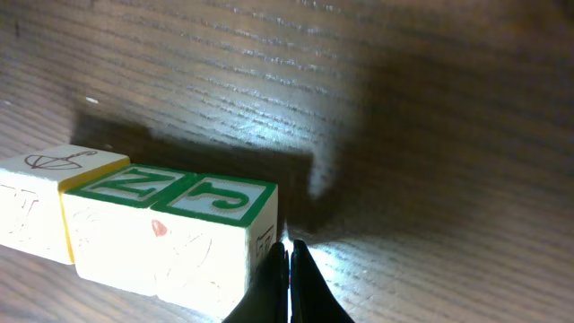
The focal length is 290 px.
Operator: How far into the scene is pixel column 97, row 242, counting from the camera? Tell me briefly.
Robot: In this image, the depth of pixel column 97, row 242 is roughly 8.5 cm.
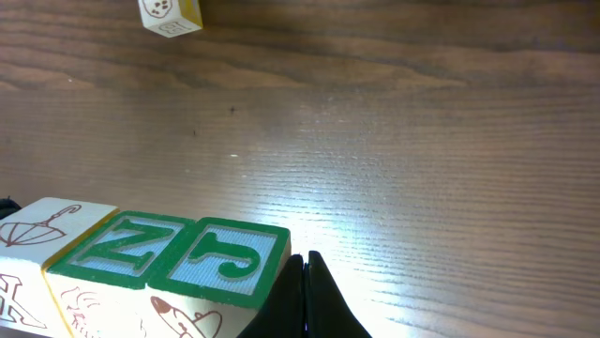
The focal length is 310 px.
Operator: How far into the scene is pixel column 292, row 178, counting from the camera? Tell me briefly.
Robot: In this image, the depth of pixel column 292, row 178 is roughly 22.9 cm.
